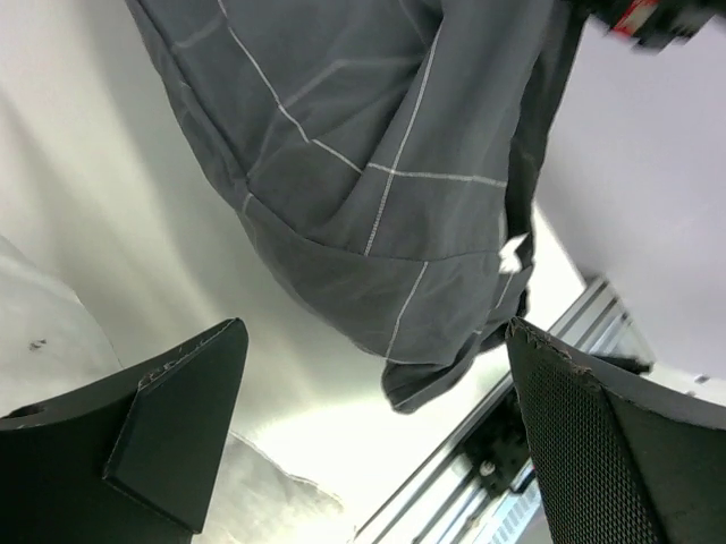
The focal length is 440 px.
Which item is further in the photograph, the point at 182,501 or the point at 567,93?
the point at 567,93

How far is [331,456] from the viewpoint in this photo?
393mm

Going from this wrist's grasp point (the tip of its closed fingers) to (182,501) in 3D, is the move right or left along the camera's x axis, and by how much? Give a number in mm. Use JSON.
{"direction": "left", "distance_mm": 44}

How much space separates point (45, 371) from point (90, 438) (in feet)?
0.46

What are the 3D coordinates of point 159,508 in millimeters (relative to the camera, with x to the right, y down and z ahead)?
(-43, 50, 92)

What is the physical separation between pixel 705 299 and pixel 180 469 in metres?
0.73

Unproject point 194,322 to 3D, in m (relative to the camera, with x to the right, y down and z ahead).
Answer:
(-0.142, 0.042, 0.370)

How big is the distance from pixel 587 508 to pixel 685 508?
1.29 inches

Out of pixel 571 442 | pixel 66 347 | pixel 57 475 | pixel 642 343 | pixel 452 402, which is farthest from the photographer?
pixel 642 343

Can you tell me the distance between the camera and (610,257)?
680 millimetres

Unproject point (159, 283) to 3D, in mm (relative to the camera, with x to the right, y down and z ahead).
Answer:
(-169, 10, 365)

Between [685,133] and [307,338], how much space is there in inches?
20.89

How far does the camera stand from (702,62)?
50.4 centimetres

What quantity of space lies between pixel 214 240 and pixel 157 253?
0.05 metres

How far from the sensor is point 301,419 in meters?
0.39

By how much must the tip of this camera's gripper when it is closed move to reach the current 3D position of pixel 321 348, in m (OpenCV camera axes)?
(-0.041, 0.054, 0.273)

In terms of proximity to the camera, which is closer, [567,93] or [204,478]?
[204,478]

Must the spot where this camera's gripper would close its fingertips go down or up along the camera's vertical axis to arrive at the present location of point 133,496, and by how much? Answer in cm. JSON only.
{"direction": "down", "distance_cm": 2.4}

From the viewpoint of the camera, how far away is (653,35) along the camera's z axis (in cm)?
19.7

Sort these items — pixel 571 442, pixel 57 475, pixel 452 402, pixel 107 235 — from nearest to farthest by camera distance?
pixel 57 475 < pixel 571 442 < pixel 107 235 < pixel 452 402

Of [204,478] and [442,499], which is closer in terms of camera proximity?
[204,478]

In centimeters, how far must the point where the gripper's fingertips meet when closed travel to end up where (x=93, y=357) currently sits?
14.2

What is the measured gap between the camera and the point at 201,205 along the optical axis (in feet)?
1.33

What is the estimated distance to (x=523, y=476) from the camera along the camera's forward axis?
0.47 metres

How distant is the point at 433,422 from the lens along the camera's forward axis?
0.46 metres

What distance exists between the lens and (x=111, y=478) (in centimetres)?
7.6

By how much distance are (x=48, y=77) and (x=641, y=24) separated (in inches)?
17.03
